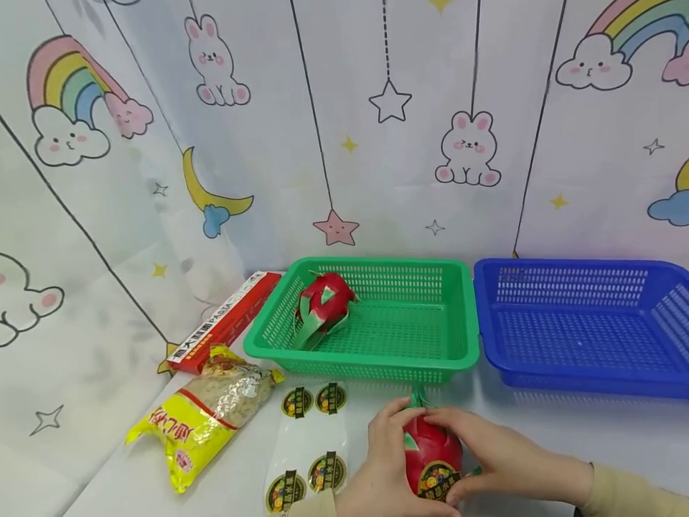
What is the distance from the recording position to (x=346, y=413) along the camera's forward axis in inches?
19.82

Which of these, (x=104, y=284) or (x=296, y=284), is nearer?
(x=104, y=284)

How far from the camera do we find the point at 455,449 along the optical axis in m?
0.368

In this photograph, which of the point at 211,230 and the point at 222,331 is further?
the point at 211,230

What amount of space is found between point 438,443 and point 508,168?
0.492 meters

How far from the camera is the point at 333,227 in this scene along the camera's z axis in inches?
28.92

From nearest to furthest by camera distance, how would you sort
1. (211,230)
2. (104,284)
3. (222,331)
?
(104,284) < (222,331) < (211,230)

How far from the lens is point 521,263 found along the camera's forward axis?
595 mm

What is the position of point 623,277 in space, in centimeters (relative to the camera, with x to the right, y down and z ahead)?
(50.1, 3.9, 55.9)

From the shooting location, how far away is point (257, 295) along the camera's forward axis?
2.447ft

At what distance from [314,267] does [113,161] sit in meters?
0.364

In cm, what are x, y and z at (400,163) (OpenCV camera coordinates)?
(10.2, -19.1, 60.5)

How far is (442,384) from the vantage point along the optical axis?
52.3cm

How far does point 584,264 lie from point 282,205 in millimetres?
602

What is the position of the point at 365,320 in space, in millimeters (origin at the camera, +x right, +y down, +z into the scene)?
(43, 135, 659)

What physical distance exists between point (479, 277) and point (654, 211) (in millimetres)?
331

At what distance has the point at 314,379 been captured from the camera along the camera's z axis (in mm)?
559

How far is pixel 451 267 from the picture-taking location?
2.032 feet

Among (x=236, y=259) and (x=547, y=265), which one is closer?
(x=547, y=265)

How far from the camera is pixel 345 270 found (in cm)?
68.8

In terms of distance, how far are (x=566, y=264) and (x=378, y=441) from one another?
47.2 cm

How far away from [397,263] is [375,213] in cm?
12.7

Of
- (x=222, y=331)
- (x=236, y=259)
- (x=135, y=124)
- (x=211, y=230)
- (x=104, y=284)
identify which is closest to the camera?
(x=104, y=284)
